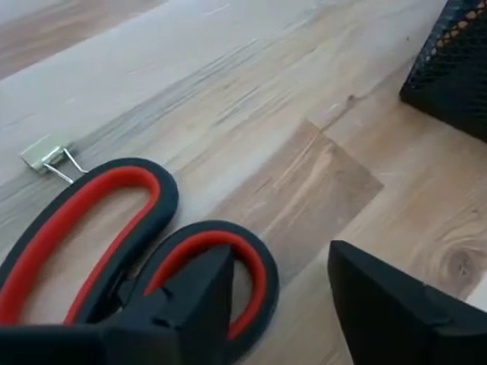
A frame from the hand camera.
<question>Work out how far left or right the red-and-black-handled scissors is from the claw.
Options: 44 millimeters right | 44 millimeters left</question>
<answer>44 millimeters left</answer>
<question>What distance is the red-and-black-handled scissors from the camera at?
Options: 379 millimeters | 141 millimeters | 86 millimeters | 231 millimeters</question>
<answer>86 millimeters</answer>
